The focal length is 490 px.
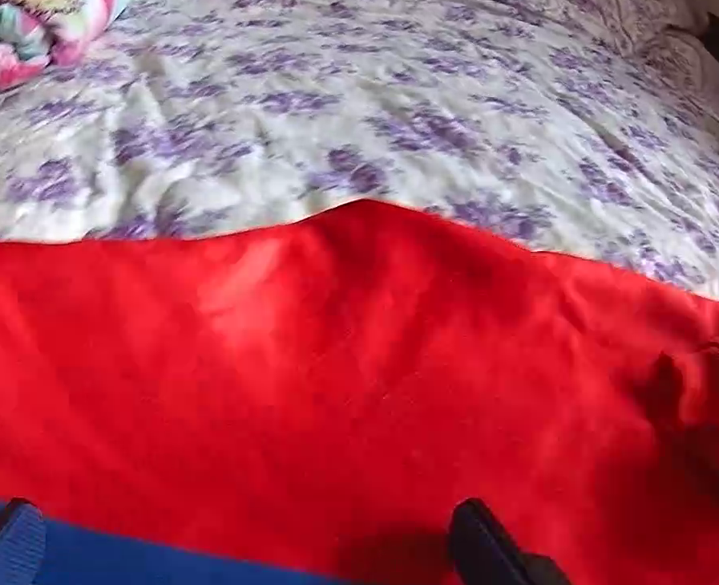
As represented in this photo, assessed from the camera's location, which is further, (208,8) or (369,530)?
(208,8)

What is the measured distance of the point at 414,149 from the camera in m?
0.276

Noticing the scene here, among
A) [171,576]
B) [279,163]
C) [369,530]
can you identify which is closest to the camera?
[171,576]

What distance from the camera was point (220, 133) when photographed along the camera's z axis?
0.890 feet

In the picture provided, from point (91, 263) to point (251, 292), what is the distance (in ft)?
0.167

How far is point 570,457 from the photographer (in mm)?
133

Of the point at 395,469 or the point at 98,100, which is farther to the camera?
the point at 98,100

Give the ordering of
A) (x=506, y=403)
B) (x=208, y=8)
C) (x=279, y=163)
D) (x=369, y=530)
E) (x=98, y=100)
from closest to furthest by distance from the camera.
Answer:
(x=369, y=530)
(x=506, y=403)
(x=279, y=163)
(x=98, y=100)
(x=208, y=8)

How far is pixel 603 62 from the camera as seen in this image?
581 millimetres

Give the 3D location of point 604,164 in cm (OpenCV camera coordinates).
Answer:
(17.2, -9.1, 30.3)

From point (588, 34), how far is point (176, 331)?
0.796 meters

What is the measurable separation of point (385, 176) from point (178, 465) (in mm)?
182

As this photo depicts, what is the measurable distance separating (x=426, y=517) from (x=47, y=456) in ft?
0.322

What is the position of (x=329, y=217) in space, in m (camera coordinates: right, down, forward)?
(-0.011, -0.029, 0.187)

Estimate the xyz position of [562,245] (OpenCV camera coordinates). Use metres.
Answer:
(0.097, -0.025, 0.221)

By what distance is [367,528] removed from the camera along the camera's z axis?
11.2 centimetres

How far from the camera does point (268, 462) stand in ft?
0.391

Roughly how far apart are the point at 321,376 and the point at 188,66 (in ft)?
1.103

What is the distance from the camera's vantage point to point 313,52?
1.346 ft

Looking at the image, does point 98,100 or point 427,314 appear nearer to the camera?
point 427,314

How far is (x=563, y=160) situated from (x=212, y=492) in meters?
0.281

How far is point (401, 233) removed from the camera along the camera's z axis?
18.0 centimetres

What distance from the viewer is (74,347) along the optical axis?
4.66 inches
